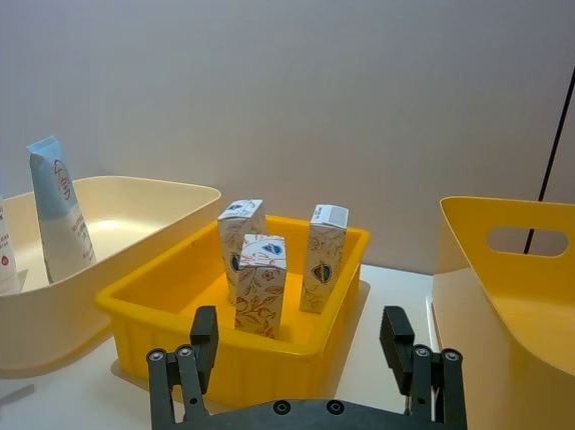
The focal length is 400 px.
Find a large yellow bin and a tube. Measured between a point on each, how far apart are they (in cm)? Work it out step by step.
Large yellow bin: pixel (516, 312), depth ≈ 42.2 cm
Tube: pixel (68, 250), depth ≈ 36.4 cm
Offset in the image plane ≈ 45.8 cm
Depth offset = 42.2 − 36.4 = 5.8 cm
Distance = √(offset in the image plane² + depth offset²) = √(45.8² + 5.8²) = 46.2 cm
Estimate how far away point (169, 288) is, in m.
0.382
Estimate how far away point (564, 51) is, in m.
0.381
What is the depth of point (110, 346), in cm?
35.5
